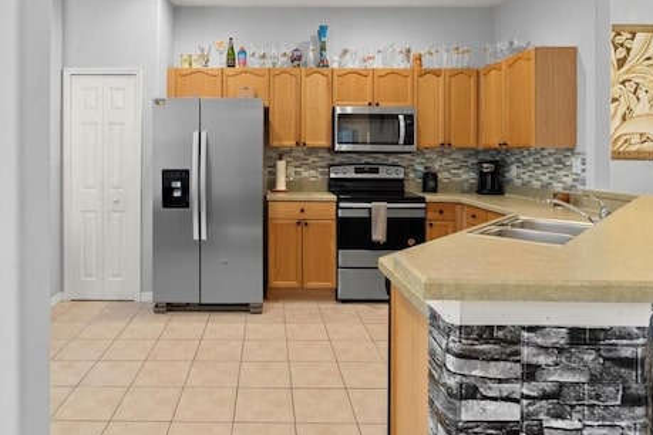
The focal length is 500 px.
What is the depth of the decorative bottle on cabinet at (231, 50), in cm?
487.9
